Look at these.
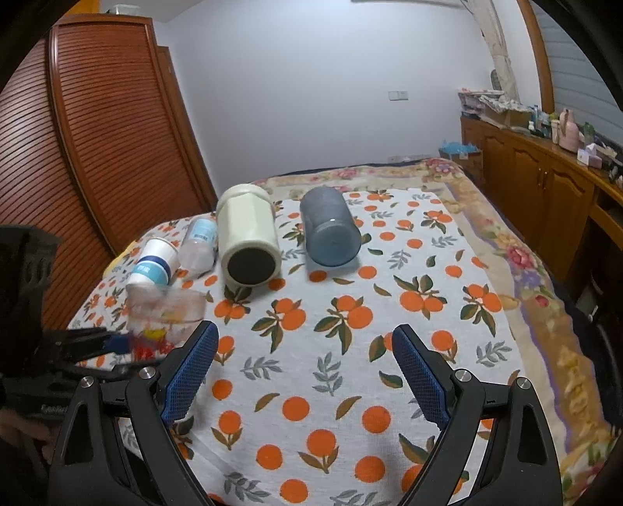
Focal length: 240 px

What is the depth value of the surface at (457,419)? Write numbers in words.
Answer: five centimetres
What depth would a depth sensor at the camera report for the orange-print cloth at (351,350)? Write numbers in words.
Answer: nineteen centimetres
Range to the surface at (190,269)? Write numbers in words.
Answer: thirty-two centimetres
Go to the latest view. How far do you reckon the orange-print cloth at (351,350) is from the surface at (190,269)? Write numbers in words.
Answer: twenty-five centimetres
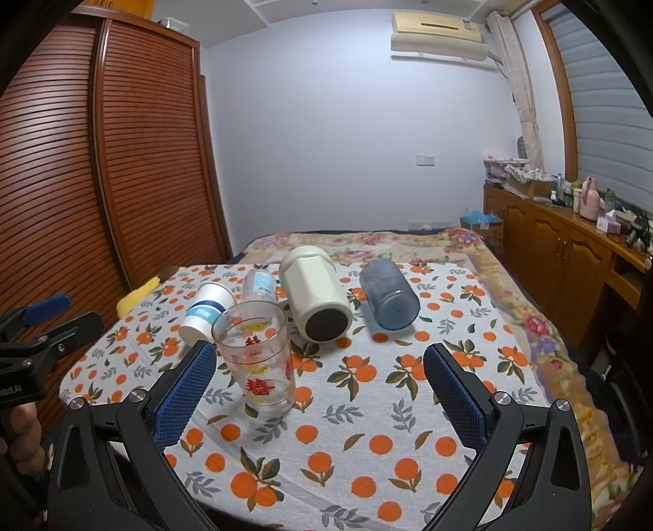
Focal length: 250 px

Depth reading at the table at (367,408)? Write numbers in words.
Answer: twenty-two centimetres
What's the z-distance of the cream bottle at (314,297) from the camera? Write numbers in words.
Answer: twenty-nine centimetres
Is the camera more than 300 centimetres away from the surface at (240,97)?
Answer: no
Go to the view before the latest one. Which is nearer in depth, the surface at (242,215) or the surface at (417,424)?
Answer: the surface at (417,424)
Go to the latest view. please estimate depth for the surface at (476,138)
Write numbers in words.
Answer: one hundred seventy-two centimetres
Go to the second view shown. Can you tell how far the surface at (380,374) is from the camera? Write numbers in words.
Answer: twenty-six centimetres
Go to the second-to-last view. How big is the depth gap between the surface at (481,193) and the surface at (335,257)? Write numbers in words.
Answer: fifty-five centimetres
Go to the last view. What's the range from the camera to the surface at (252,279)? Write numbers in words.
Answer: thirty-eight centimetres
